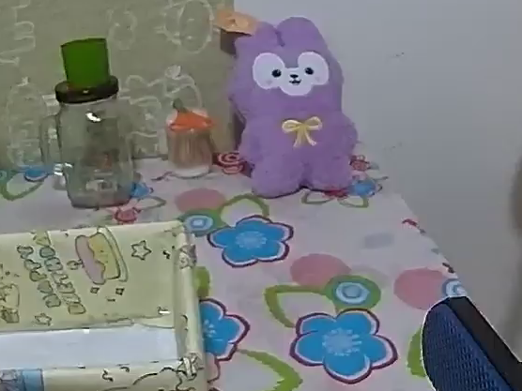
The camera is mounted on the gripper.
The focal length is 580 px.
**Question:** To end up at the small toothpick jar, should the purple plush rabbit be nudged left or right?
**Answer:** Left.

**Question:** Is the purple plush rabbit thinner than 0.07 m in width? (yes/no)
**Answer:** No.

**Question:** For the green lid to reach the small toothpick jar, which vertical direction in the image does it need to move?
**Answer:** Down.

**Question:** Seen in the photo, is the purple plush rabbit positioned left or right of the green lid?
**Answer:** Right.

